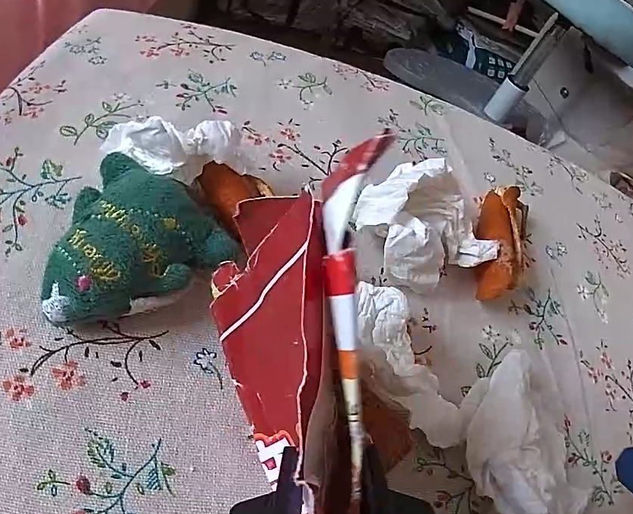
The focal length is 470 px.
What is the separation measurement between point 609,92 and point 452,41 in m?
0.60

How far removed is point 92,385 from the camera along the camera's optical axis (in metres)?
0.14

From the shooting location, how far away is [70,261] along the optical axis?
0.14m

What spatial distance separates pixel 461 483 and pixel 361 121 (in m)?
0.20

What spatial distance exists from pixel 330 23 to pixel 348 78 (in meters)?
1.08

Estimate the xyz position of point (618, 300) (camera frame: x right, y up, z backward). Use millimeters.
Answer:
(199, -20, -264)

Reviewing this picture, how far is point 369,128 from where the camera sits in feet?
0.88

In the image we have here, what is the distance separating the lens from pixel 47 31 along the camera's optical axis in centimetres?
25.3

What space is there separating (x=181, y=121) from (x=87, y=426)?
0.499ft

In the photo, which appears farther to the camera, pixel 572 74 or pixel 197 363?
pixel 572 74

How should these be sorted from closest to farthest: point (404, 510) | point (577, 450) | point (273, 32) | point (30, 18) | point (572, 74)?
point (404, 510) → point (577, 450) → point (30, 18) → point (572, 74) → point (273, 32)

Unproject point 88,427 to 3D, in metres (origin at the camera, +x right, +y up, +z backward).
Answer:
(-0.072, -0.050, -0.127)

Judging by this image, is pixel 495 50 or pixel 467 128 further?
pixel 495 50

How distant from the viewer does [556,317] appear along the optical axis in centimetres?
23.1

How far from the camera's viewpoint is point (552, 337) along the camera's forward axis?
22.1 cm

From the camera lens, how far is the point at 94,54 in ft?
0.76

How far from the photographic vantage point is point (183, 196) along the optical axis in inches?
6.39

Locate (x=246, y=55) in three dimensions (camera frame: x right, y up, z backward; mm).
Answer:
(-43, 127, -273)

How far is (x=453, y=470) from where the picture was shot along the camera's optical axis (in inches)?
6.26

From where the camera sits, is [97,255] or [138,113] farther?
[138,113]

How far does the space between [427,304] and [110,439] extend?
5.56 inches

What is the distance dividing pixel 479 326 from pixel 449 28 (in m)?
1.35

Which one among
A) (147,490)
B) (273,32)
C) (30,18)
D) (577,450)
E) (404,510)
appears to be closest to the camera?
(404,510)
